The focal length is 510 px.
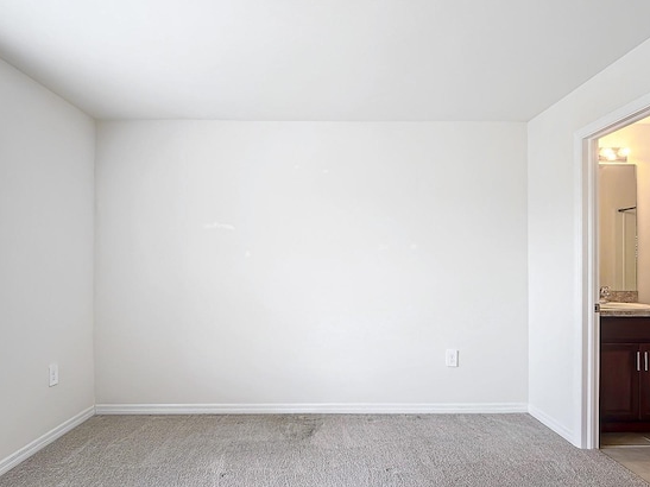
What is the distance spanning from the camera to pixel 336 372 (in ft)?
13.4

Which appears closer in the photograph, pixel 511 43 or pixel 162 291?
pixel 511 43

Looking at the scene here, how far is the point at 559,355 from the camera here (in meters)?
3.58

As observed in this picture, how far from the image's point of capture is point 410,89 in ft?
11.1

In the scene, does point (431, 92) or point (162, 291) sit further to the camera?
point (162, 291)

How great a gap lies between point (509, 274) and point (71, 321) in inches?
134

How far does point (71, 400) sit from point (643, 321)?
13.5 ft

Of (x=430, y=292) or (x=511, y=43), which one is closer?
(x=511, y=43)

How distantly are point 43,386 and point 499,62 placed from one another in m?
3.48

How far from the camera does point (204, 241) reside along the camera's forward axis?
13.5 feet

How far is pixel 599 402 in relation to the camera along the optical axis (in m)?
3.39

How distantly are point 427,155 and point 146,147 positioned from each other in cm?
229

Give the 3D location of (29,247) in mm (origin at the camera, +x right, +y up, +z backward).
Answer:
(-1838, -27, -3165)

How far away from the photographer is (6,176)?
295cm

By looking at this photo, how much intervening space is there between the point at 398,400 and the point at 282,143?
7.55ft

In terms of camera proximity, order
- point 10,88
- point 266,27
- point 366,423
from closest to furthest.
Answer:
point 266,27, point 10,88, point 366,423

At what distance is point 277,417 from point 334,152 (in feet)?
7.10

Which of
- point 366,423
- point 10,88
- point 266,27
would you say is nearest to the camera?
point 266,27

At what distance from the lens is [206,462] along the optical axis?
3033 mm

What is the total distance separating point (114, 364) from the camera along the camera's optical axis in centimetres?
406

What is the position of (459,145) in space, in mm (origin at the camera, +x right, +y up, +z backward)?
(1104, 804, -4167)

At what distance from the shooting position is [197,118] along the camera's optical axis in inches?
161

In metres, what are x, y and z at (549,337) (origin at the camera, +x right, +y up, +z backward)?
(1.67, -0.70, -3.74)
